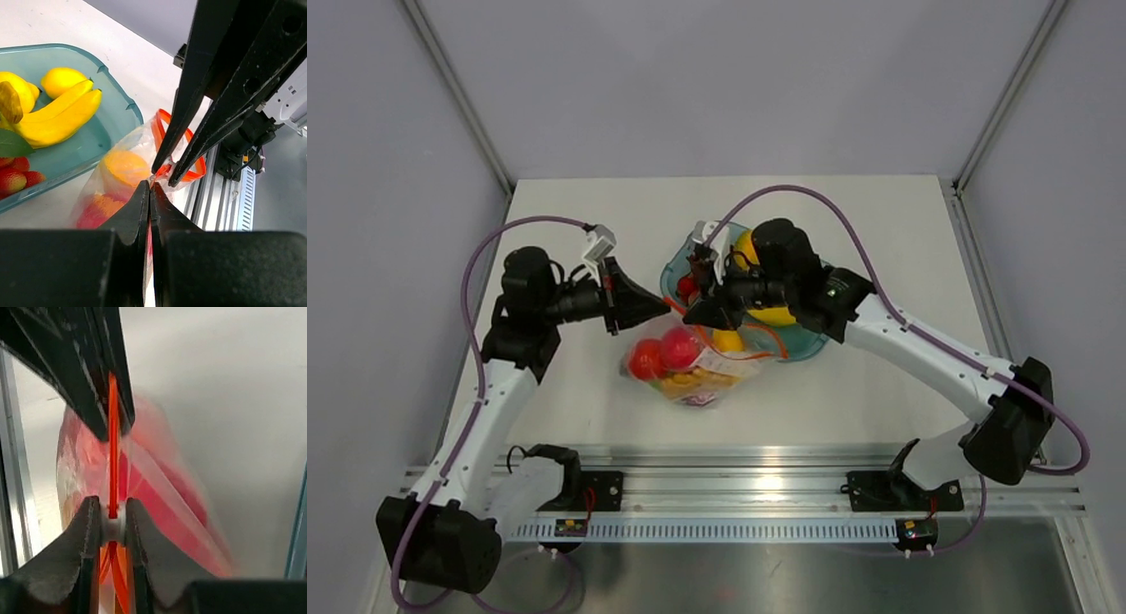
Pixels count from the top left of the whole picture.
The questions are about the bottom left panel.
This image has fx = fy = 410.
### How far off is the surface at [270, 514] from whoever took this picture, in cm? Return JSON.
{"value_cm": 40.1}

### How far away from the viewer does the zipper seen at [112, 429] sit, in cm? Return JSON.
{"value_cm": 13.3}

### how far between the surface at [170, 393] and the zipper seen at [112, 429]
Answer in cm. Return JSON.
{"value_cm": 32.4}

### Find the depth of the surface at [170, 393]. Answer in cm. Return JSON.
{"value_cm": 45.0}

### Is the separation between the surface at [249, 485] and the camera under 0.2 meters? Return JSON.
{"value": false}

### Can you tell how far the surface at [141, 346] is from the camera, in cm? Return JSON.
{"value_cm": 47.1}

